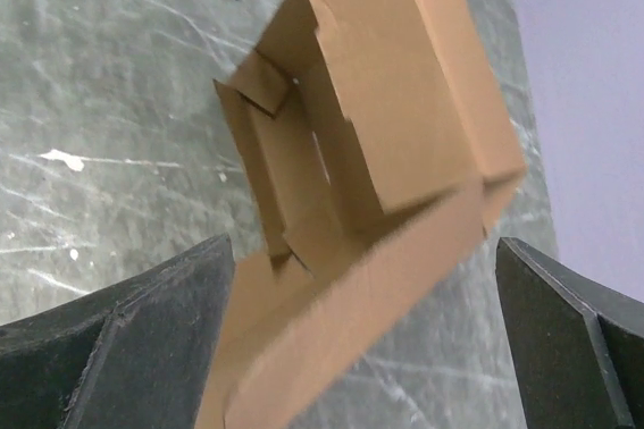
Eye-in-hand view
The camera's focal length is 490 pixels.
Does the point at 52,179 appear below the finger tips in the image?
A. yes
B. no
B
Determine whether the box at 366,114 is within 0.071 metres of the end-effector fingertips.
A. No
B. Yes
A
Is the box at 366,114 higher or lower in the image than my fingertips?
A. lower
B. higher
B
